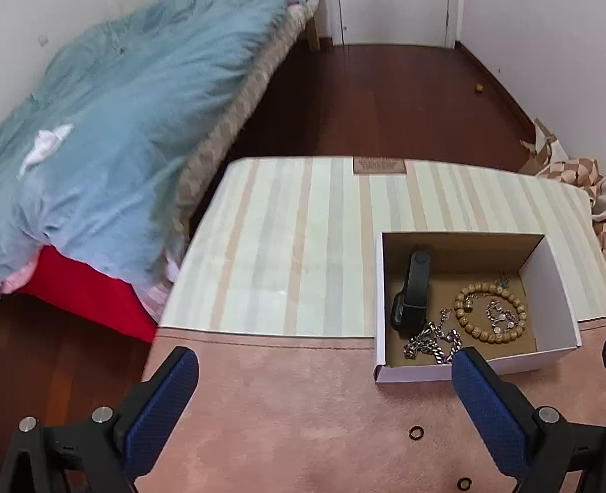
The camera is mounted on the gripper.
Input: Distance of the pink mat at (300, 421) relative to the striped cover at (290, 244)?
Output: roughly 19.6 centimetres
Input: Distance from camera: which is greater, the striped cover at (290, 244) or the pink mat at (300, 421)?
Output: the striped cover
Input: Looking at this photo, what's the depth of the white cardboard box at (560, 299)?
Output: roughly 20.4 centimetres
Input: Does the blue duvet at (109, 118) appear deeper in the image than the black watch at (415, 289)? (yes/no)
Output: yes
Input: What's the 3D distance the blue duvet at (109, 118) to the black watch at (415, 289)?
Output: roughly 45.1 centimetres
